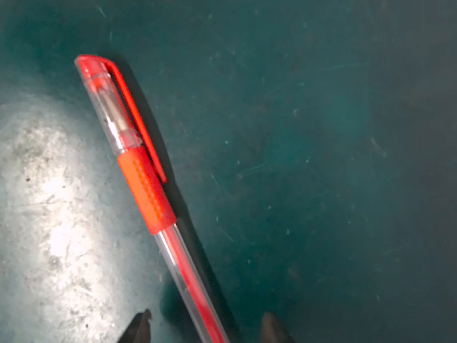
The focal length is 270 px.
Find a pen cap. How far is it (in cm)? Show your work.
Location: (119, 129)
Opposite edges: (86, 55), (129, 149)
Apparent span = sqrt((129 - 86)**2 + (149 - 55)**2) = 103 px
Real span ~ 3.7 cm
Distance = focal length * real span / apparent span = 270 * 3.7 / 103 = 9.7 cm
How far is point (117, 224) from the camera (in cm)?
11.1
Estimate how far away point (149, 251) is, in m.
0.110
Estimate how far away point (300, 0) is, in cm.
10.5
